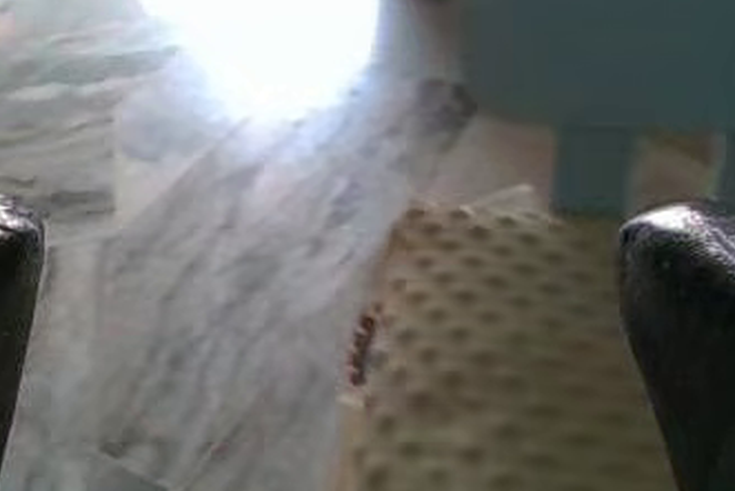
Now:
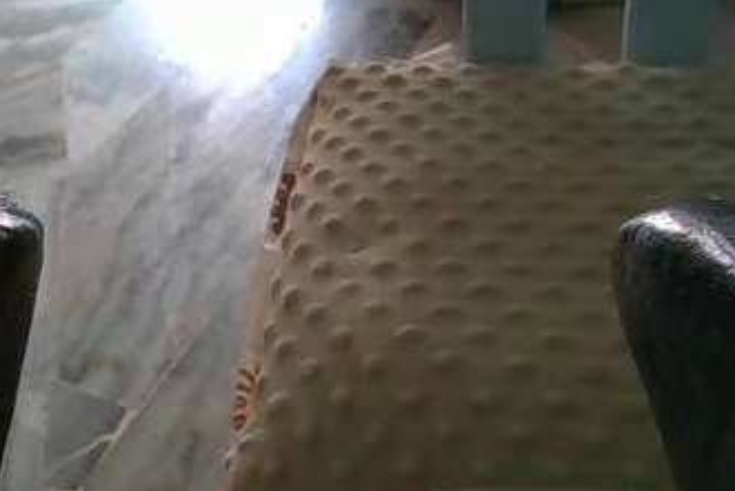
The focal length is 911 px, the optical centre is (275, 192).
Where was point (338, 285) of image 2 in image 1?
[425, 466]
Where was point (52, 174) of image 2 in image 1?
[100, 233]
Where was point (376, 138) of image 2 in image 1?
[461, 298]
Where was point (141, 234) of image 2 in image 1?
[186, 304]
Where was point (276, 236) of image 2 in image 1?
[355, 388]
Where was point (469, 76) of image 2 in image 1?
[555, 234]
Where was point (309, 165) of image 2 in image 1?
[391, 317]
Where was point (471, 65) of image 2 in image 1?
[556, 220]
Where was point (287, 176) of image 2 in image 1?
[366, 320]
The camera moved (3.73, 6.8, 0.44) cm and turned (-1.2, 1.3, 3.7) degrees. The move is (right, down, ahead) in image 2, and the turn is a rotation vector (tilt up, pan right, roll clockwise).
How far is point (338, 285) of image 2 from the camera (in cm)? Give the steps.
Match in image 1: (425, 466)
Lens distortion: small
Without the rotation = (425, 466) rotated by (1.2, -1.3, -3.7) degrees = (420, 435)
Disparity in y = 435 − 285 = 150 px
Pixels from centre = 435 − 192 = 243 px
Depth = (focal length × move down − pixels from centre × move ahead) / disparity = (911 × 6.8 − 243 × 0.44) / 150 = (6194.8 − 106.92) / 150 = 6087.88 / 150 = 40.6 cm
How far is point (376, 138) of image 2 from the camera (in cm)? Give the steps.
Match in image 1: (461, 298)
Lens distortion: small
Without the rotation = (461, 298) rotated by (1.2, -1.3, -3.7) degrees = (445, 267)
Disparity in y = 267 − 138 = 129 px
Pixels from centre = 267 − 192 = 75 px
Depth = (focal length × move down − pixels from centre × move ahead) / disparity = (911 × 6.8 − 75 × 0.44) / 129 = (6194.8 − 33) / 129 = 6161.8 / 129 = 47.8 cm
